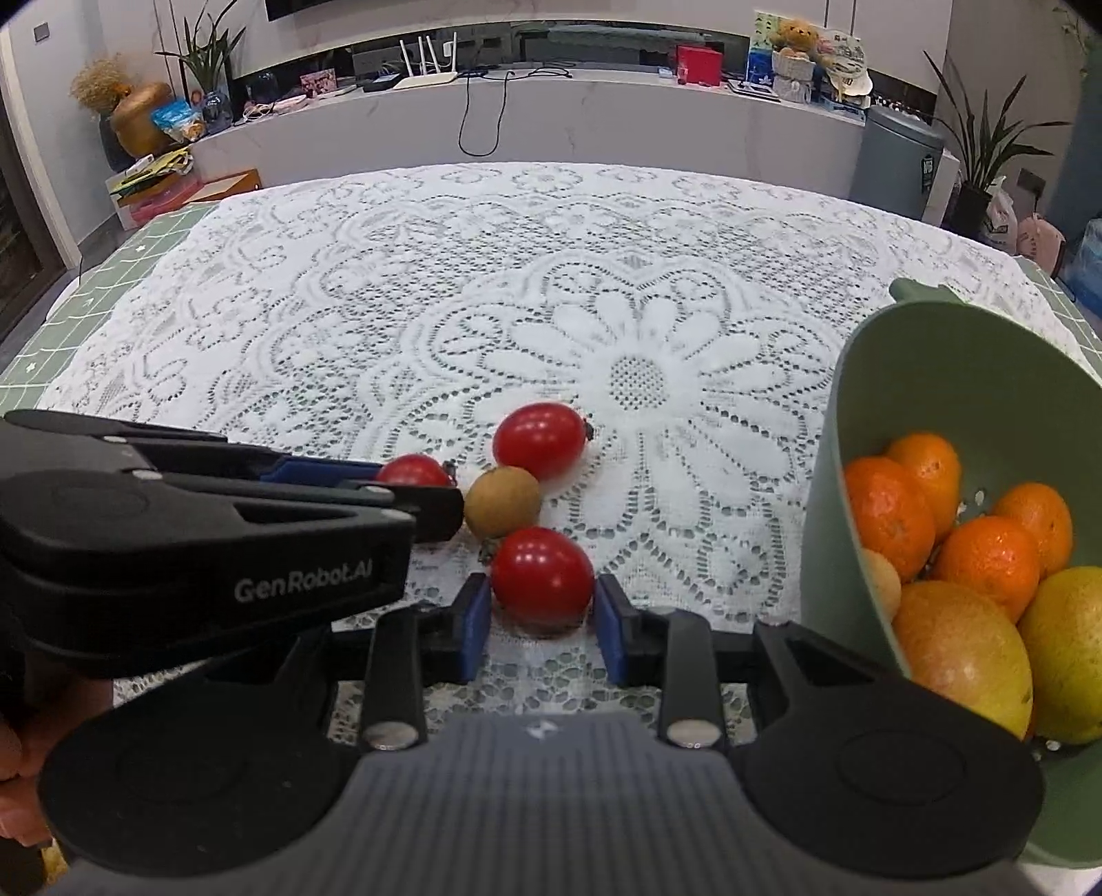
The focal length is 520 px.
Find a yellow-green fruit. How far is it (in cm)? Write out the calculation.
Pixel: (503, 502)
Edge pixels: (465, 508), (541, 495)
Apparent size = √((541 − 465)² + (508 − 495)²) = 77 px
Real size ≈ 2.7 cm
Distance from the camera = focal length × real size ÷ apparent size = 520 × 2.7 ÷ 77 = 18.2 cm
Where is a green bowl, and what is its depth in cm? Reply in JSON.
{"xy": [958, 371], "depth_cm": 15.4}
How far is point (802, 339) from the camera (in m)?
0.25
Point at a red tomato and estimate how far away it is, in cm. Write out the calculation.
Pixel: (541, 577)
Edge pixels: (534, 624), (550, 530)
Apparent size = √((550 − 534)² + (624 − 530)²) = 95 px
Real size ≈ 2.7 cm
Distance from the camera = focal length × real size ÷ apparent size = 520 × 2.7 ÷ 95 = 14.8 cm
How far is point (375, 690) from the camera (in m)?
0.07
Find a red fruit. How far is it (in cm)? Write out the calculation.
Pixel: (414, 468)
Edge pixels: (382, 468), (447, 471)
Apparent size = √((447 − 382)² + (471 − 468)²) = 65 px
Real size ≈ 2.3 cm
Distance from the camera = focal length × real size ÷ apparent size = 520 × 2.3 ÷ 65 = 18.4 cm
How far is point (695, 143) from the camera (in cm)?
130.3
